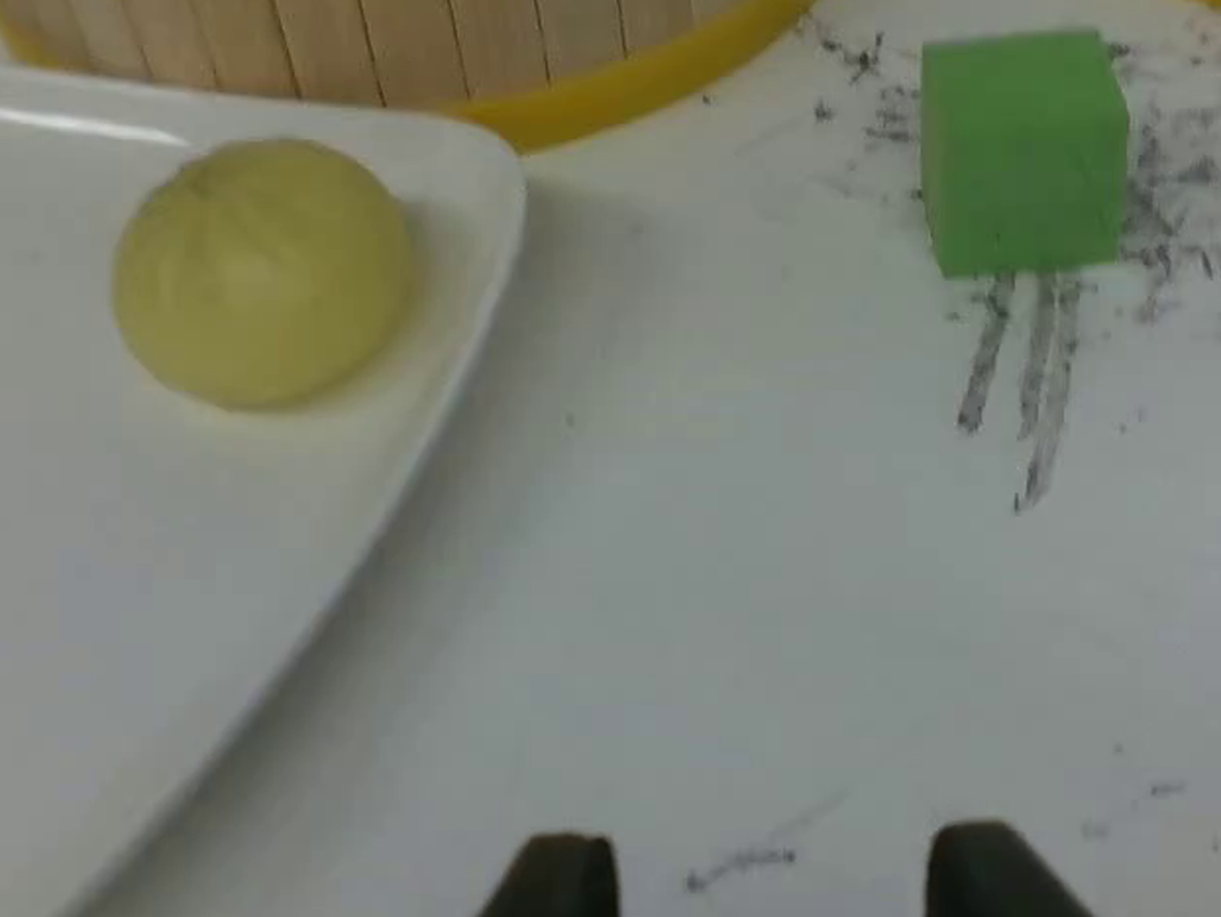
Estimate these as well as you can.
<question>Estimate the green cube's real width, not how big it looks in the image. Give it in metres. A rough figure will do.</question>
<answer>0.04 metres</answer>
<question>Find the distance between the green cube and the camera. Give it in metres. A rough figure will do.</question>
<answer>0.33 metres</answer>
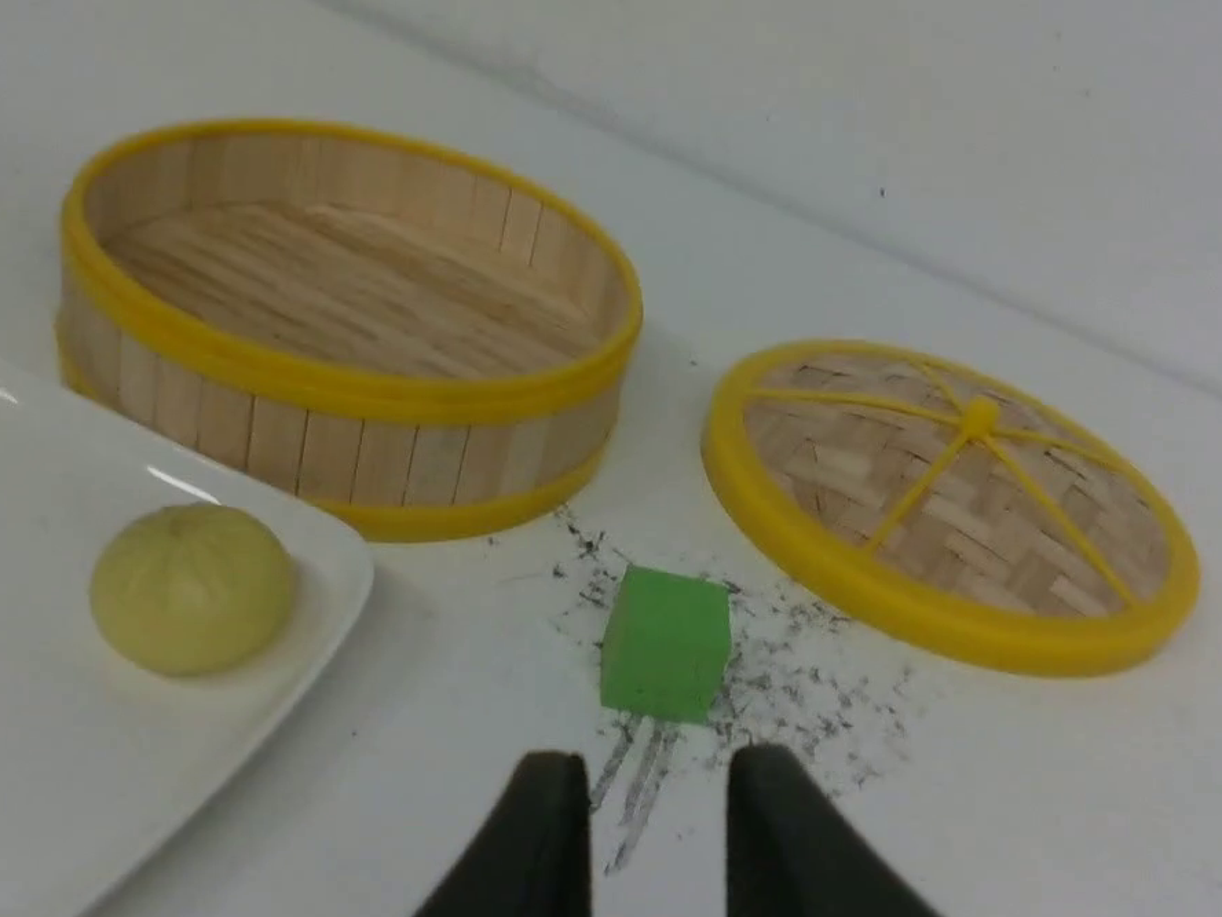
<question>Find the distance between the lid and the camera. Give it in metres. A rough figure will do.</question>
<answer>0.50 metres</answer>
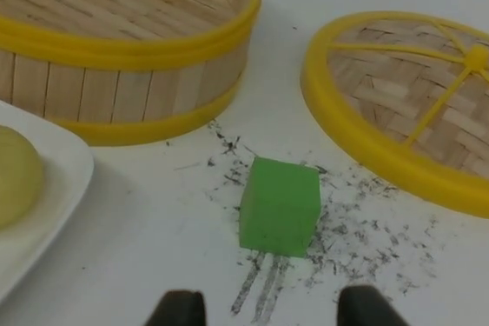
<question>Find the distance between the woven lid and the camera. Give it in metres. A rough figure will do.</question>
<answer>0.50 metres</answer>
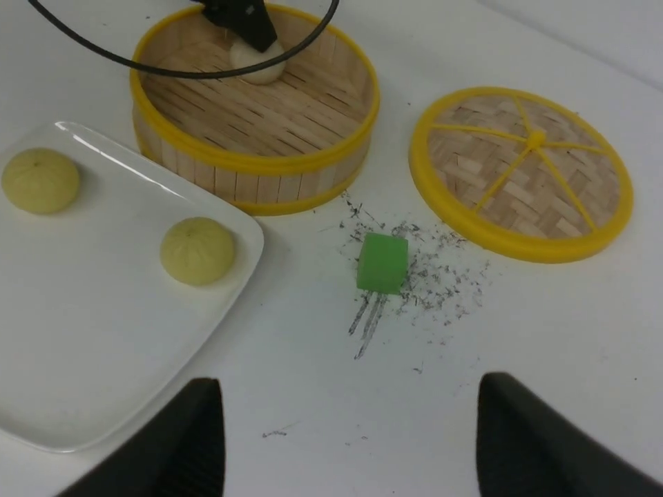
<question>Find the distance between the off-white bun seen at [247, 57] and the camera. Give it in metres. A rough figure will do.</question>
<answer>0.59 metres</answer>
